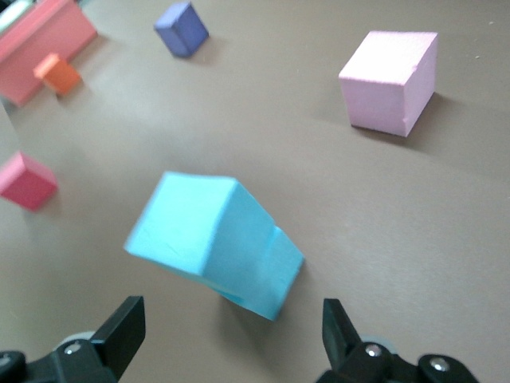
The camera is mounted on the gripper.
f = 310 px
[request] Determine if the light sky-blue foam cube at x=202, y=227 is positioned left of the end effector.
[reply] Yes.
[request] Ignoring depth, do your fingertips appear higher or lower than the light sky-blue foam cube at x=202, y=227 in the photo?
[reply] The fingertips are lower in the photo.
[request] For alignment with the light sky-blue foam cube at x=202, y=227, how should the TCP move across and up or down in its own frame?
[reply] It's 2 centimetres left and 4 centimetres up in the gripper's frame.
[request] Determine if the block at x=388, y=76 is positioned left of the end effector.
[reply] No.
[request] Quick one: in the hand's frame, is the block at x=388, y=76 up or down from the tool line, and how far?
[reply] The gripper's vertical error to the block at x=388, y=76, expressed in its own frame, is 14 centimetres up.
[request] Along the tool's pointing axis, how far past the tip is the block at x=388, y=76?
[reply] The block at x=388, y=76 is 11 centimetres ahead.
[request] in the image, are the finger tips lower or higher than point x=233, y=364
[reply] The finger tips are higher in the image.
